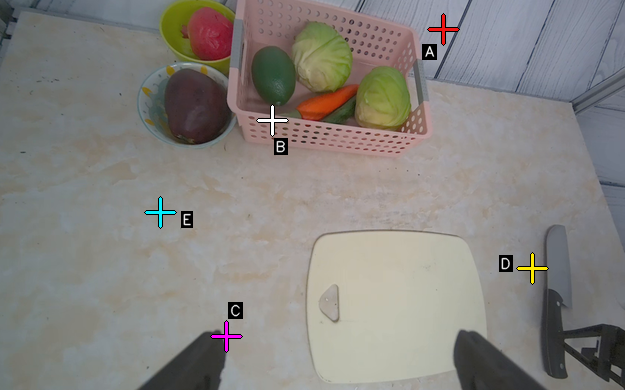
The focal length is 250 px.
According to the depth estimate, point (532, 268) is forty-three centimetres from the camera.
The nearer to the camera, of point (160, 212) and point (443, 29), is point (160, 212).
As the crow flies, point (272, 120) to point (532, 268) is fifty-two centimetres.
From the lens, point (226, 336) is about thirty-two centimetres away.
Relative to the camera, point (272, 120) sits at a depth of thirty-four centimetres.
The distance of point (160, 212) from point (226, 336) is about seventeen centimetres.
